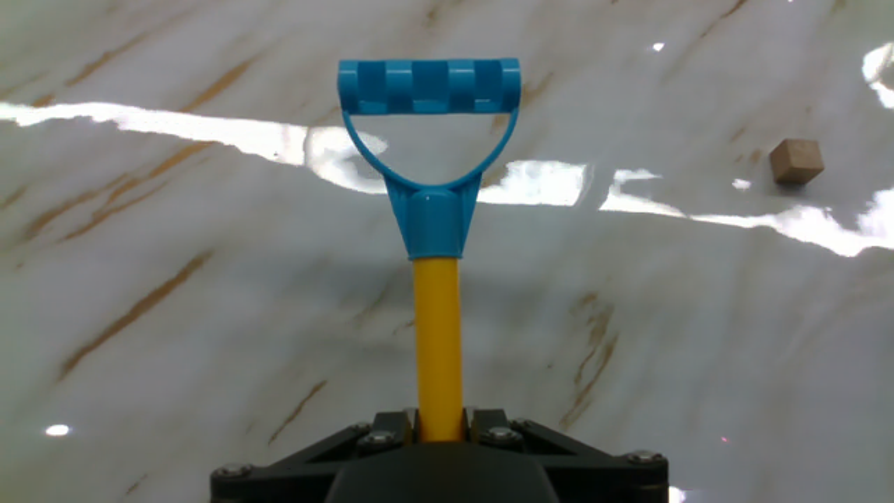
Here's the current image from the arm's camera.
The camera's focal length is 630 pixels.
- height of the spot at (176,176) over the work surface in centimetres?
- 0.0 cm
